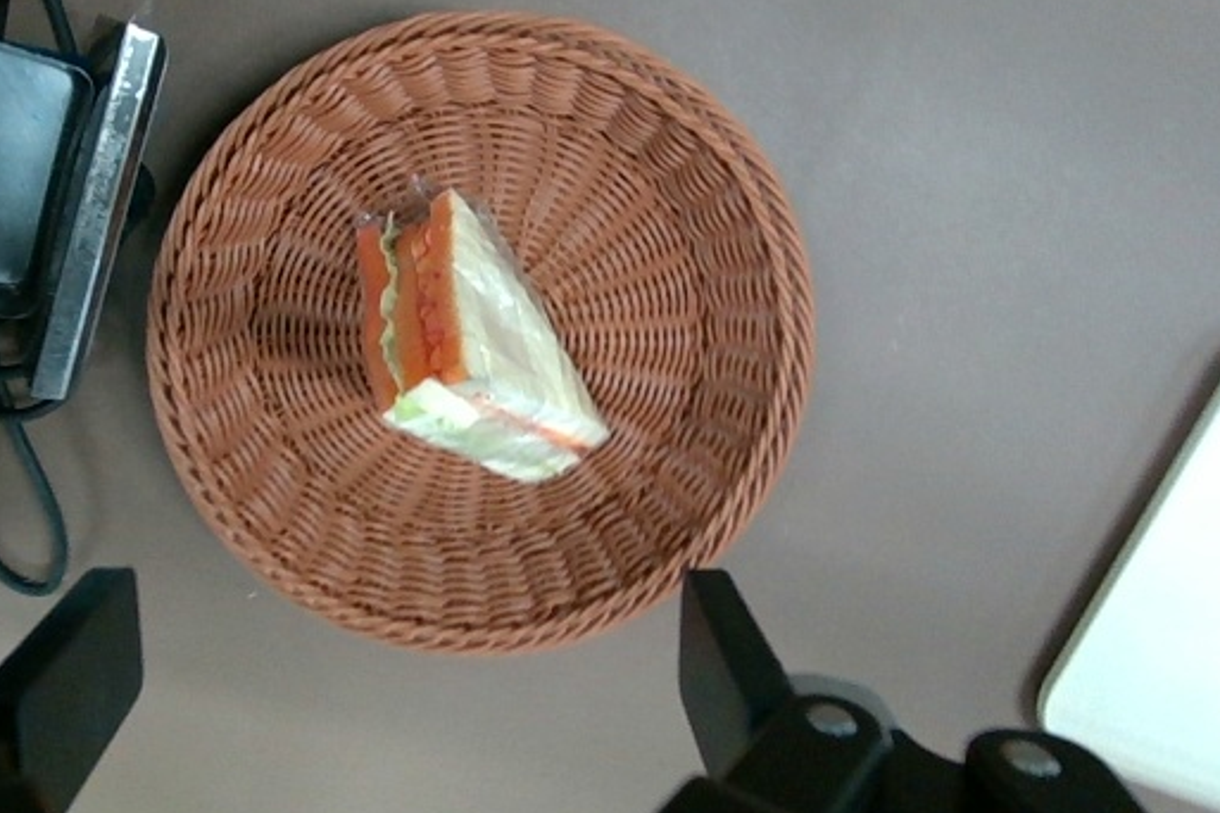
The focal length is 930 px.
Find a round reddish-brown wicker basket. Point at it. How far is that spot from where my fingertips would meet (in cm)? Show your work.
Where the fingertips would meet: at (418, 583), depth ~ 16.3 cm
Round reddish-brown wicker basket: at (671, 250), depth ~ 44.1 cm
Ahead = object depth - fingertip depth = 44.1 - 16.3 = 27.8 cm
Right of the fingertips ~ 10.0 cm
Down from the fingertips ~ -7.0 cm
Total distance = sqrt(ahead**2 + right**2 + down**2) = sqrt(27.8**2 + 10.0**2 + (-7.0)**2) = 30.4 cm
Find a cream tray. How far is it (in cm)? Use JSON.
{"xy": [1176, 657], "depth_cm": 52.1}
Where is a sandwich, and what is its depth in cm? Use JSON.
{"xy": [469, 333], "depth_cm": 33.5}
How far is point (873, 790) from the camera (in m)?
0.095
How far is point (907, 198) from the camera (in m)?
0.458
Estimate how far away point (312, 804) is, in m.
0.510
